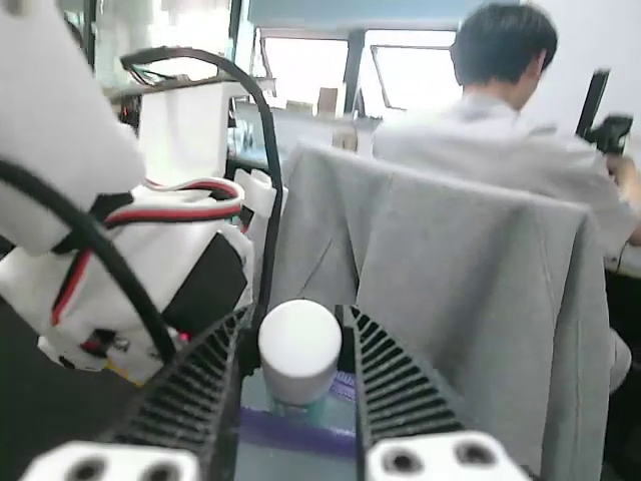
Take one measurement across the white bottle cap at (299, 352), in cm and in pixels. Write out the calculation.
Real size ≈ 2.0 cm
Edge pixels: (260, 352), (339, 352)
Size in pixels = 339 − 260 = 79 px
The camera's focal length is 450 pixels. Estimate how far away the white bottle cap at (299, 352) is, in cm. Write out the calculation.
Distance = focal length × real size ÷ size in pixels = 450 × 2.0 ÷ 79 = 11.4 cm
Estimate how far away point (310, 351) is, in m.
0.114
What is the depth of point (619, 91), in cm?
150.7
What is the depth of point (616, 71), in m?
1.507
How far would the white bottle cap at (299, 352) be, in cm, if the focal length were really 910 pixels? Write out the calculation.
Distance = focal length × real size ÷ size in pixels = 910 × 2.0 ÷ 79 = 23.0 cm
